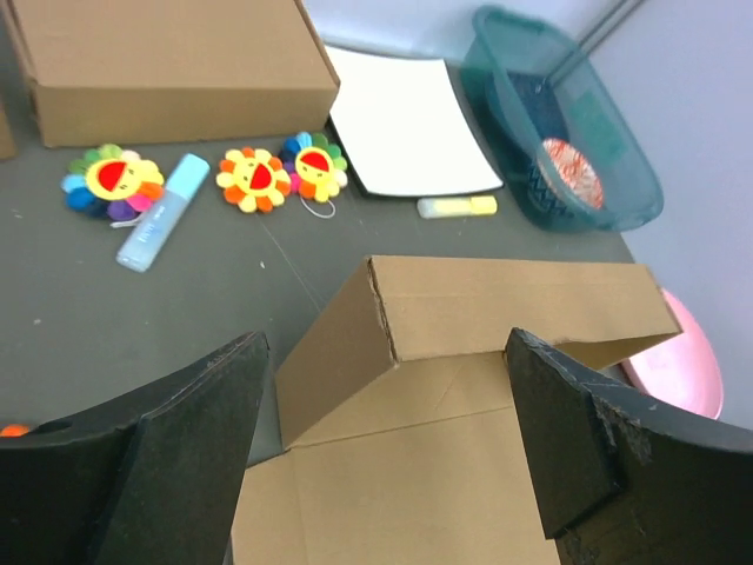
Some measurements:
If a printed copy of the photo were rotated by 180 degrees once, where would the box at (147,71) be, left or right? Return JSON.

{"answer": "right"}

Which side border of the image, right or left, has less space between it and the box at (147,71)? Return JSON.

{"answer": "left"}

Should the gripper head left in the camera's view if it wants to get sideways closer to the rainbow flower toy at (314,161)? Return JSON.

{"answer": "yes"}

